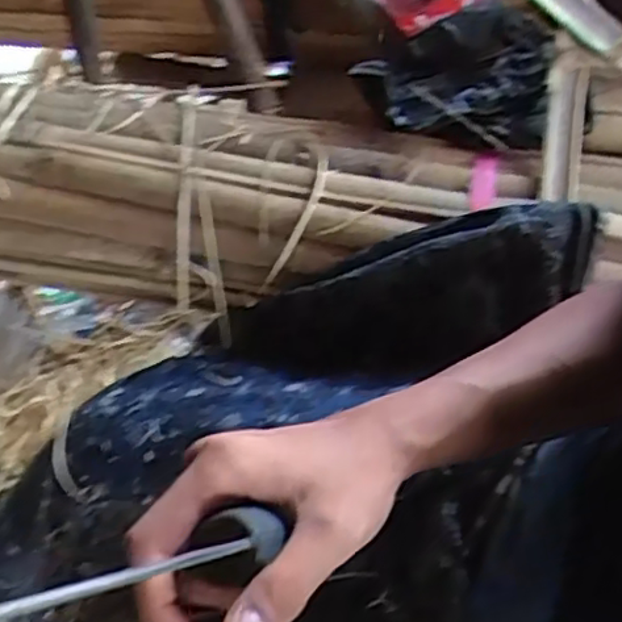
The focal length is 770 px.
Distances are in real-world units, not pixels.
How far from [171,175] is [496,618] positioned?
1.444 feet

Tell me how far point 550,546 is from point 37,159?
0.526 m

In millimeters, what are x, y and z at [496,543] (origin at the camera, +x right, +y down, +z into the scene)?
(120, 150, 493)

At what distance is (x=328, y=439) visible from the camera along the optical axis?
36.5 cm

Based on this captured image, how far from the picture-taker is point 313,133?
2.286ft

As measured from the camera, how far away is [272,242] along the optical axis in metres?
0.661

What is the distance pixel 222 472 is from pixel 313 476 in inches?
1.58

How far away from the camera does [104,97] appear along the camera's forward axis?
731 millimetres

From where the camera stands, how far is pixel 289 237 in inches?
25.51

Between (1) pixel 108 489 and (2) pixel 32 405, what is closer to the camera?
(1) pixel 108 489

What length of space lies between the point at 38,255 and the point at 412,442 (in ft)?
1.488

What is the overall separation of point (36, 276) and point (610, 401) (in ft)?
1.687

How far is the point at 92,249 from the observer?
69.1 cm

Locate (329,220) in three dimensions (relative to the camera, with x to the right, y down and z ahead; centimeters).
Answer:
(1.6, -7.7, 64.9)

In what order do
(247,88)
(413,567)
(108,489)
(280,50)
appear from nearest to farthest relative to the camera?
(413,567)
(108,489)
(247,88)
(280,50)

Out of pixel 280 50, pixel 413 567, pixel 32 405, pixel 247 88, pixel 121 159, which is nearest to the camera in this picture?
pixel 413 567

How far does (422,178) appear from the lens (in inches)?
26.07

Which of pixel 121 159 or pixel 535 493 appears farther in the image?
pixel 121 159

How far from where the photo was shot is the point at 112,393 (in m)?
0.662

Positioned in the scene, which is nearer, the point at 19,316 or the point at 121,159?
the point at 121,159

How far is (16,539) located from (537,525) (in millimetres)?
539

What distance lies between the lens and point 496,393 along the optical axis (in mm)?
414

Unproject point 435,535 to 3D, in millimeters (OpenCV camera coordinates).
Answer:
(82, 148, 504)
